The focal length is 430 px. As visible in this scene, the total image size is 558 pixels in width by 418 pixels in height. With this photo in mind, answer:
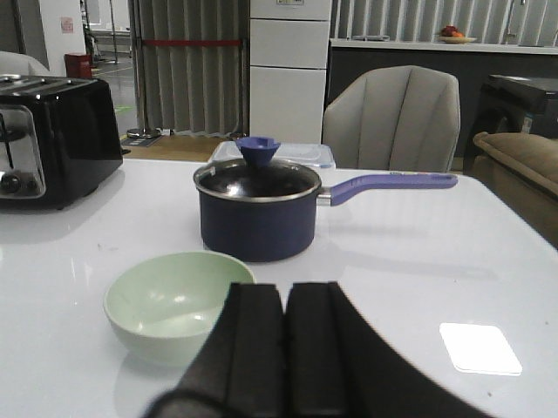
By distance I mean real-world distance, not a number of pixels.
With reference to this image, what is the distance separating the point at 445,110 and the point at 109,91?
1074 millimetres

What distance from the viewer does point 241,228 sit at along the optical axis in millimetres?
530

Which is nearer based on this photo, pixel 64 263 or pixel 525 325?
pixel 525 325

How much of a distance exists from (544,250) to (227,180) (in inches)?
18.02

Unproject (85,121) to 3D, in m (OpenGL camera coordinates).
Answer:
(-0.314, 0.128, -0.713)

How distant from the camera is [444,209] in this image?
2.441ft

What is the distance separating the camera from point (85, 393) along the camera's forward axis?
1.159 feet

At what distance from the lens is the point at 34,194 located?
25.08 inches

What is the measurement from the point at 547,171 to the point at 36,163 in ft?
4.35

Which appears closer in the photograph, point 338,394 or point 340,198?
point 338,394

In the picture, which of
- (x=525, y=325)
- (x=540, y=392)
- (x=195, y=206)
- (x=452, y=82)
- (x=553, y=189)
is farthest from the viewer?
(x=452, y=82)

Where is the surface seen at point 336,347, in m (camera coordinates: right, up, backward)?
(0.013, -0.031, -0.089)

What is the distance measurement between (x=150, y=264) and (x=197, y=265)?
49mm

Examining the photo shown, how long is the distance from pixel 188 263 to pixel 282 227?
0.423 feet

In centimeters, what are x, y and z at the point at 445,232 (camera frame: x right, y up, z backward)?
(25.8, -5.1, -65.9)

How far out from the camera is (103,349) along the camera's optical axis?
1.315ft

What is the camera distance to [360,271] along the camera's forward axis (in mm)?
545

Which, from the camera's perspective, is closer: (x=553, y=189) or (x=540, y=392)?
(x=540, y=392)

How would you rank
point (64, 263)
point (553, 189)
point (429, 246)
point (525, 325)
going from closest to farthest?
1. point (525, 325)
2. point (64, 263)
3. point (429, 246)
4. point (553, 189)

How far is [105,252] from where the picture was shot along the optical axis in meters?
0.56

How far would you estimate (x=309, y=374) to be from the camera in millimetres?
82

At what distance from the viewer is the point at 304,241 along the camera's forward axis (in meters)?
0.57

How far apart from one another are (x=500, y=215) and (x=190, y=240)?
0.51m
